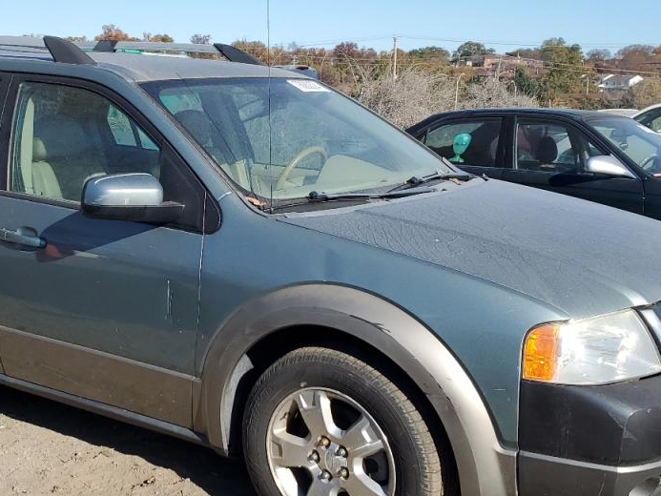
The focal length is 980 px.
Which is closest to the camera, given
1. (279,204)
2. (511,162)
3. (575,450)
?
(575,450)

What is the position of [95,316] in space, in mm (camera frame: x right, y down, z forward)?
(-986, 285, 4042)

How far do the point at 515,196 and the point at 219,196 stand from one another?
1.48m

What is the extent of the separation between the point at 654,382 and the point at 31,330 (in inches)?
102

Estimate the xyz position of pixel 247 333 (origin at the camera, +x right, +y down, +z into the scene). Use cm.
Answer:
(-31, 32, 365)

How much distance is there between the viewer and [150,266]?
388cm

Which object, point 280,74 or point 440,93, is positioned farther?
point 440,93

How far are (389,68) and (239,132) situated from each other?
56.3 ft

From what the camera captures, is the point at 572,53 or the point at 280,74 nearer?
the point at 280,74

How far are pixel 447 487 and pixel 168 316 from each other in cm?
127

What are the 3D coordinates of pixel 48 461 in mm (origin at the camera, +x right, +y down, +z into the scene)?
(-1321, 998, 4451)

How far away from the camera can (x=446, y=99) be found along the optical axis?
2079 centimetres

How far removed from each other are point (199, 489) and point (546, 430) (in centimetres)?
169

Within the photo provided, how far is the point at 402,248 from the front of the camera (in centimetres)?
355

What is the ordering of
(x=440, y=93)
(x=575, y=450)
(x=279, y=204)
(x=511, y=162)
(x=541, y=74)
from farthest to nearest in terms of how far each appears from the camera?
(x=541, y=74), (x=440, y=93), (x=511, y=162), (x=279, y=204), (x=575, y=450)

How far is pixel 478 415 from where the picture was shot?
3.27m

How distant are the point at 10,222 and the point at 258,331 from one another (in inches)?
54.3

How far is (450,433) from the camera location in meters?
3.31

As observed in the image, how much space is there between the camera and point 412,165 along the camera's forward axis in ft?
15.7

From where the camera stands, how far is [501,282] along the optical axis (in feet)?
11.0

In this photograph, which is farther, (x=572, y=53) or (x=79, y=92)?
(x=572, y=53)

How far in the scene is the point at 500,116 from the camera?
8.58m

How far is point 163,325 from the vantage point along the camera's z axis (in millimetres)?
3873
